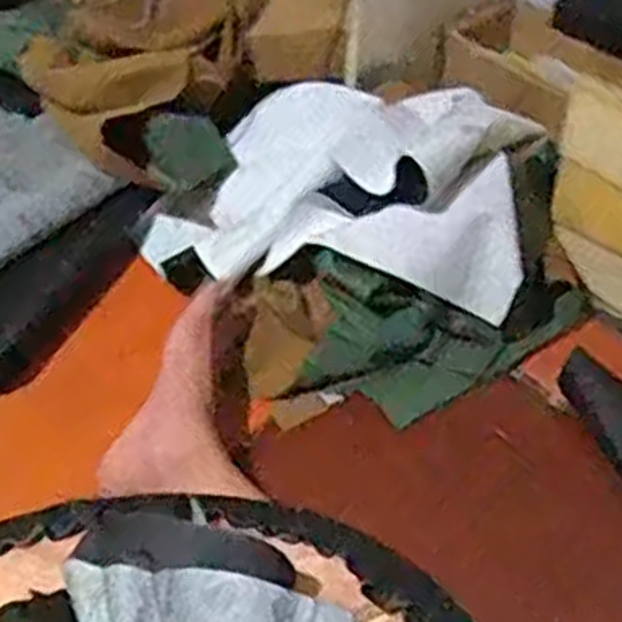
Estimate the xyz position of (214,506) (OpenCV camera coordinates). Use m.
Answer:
(-0.069, 0.139, 0.728)

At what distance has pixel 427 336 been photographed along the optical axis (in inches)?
39.88

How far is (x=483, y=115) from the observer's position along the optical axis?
3.307 feet

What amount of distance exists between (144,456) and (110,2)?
1.955 feet

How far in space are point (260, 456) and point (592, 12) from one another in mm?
518

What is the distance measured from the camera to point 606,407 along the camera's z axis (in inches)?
38.44

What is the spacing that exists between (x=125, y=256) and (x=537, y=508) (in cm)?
49.9

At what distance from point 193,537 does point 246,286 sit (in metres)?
0.407

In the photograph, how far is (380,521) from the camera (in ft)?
3.322

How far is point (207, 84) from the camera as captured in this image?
1.172m

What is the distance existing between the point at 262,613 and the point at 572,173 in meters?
0.607

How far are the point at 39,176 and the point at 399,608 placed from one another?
680mm

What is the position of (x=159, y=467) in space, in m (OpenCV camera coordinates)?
(-0.130, 0.134, 0.877)

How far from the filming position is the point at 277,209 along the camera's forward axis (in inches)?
42.44

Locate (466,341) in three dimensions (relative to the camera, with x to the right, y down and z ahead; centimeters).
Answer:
(15.4, 3.0, 101.5)

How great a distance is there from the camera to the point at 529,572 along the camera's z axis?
0.958 metres

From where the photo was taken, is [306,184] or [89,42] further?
[89,42]

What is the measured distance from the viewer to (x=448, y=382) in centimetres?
101.8

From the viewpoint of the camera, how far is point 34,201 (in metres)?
1.088
